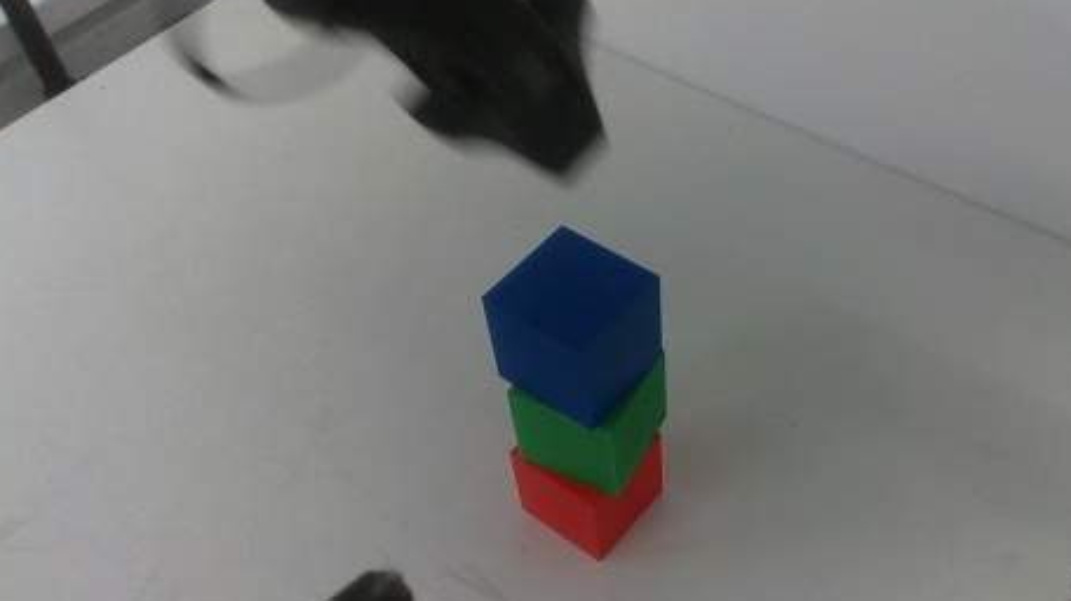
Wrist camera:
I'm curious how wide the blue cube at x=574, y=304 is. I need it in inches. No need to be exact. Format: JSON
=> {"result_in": 3}
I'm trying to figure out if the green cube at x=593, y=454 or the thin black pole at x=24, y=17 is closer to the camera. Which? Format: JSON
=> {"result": "green cube"}
